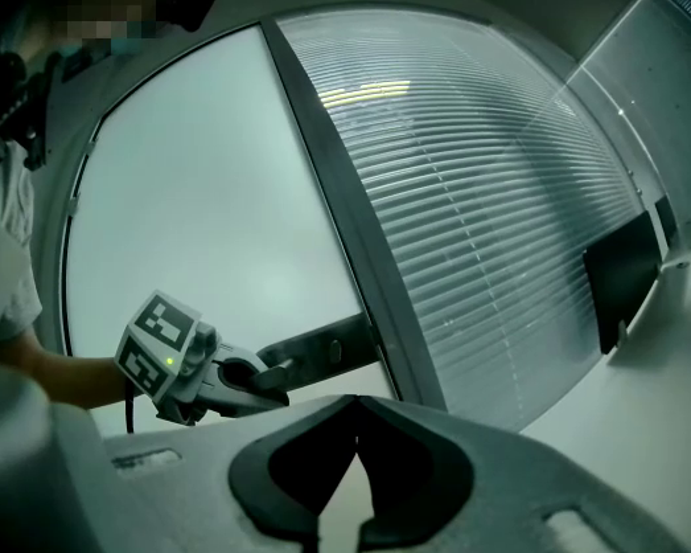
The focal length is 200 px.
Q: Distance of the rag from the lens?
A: I can't find the rag in this picture.
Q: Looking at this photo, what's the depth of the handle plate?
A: Looking through the camera, the handle plate is about 28.7 cm away.
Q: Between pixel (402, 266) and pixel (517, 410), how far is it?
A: Pixel (402, 266) lies at a distance from pixel (517, 410) of about 34.6 cm.
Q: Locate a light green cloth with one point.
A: I can't find the light green cloth in this picture.
